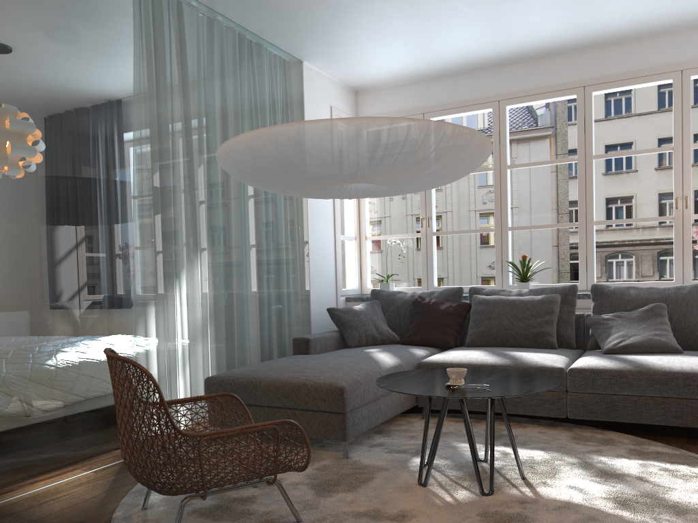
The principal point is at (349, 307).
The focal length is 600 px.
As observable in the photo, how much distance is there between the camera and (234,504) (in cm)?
259

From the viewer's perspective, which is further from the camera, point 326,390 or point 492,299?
point 492,299

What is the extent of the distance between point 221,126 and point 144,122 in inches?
27.2

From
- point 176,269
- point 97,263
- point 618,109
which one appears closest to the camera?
point 97,263

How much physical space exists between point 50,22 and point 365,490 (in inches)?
107

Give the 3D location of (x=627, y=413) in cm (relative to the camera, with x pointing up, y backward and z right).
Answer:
(-61, -343, 159)

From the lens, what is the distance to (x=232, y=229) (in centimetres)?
417

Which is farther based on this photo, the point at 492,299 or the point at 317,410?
the point at 492,299

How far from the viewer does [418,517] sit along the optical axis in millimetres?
2376

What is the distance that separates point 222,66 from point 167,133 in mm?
779

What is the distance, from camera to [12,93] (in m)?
2.78

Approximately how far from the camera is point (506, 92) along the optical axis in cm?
515

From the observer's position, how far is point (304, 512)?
2465 mm

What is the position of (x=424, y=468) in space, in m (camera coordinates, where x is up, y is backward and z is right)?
(-0.80, -3.00, 0.37)

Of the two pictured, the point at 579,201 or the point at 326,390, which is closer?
the point at 326,390

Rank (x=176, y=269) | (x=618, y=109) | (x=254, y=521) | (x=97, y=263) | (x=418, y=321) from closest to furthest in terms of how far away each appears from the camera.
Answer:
1. (x=254, y=521)
2. (x=97, y=263)
3. (x=176, y=269)
4. (x=418, y=321)
5. (x=618, y=109)

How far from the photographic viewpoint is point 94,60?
318 centimetres

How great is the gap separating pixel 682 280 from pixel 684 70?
62.1 inches

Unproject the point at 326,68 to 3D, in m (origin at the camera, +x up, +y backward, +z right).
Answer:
(2.05, -5.17, -0.20)

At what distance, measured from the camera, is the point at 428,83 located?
549 centimetres

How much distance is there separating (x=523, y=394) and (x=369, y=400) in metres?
1.16

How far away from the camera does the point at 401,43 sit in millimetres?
4686

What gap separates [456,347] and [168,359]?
84.9 inches
